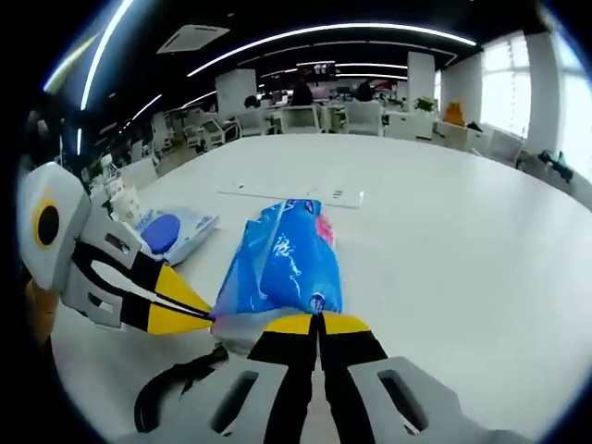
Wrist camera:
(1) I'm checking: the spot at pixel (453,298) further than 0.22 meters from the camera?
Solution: No.
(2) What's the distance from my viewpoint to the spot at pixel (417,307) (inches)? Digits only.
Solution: 5.9
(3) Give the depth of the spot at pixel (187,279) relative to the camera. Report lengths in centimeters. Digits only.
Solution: 19.2
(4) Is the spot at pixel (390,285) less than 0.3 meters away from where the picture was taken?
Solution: Yes.
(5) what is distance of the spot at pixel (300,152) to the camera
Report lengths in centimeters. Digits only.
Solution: 57.4
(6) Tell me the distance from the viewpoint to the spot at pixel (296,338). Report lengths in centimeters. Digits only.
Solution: 8.0
